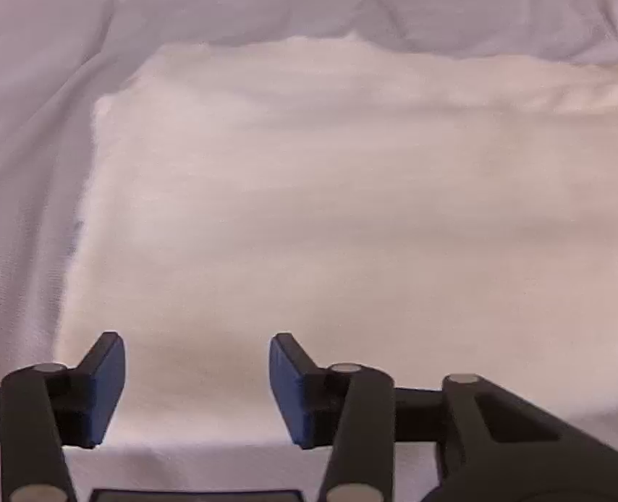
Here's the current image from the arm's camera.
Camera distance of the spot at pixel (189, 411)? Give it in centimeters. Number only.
16.5

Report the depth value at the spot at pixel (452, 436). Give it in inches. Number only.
3.3

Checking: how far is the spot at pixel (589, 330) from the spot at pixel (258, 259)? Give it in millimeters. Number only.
142

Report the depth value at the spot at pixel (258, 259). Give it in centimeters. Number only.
19.7

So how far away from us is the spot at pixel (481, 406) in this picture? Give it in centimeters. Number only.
9.3

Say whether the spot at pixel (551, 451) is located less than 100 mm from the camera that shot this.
yes

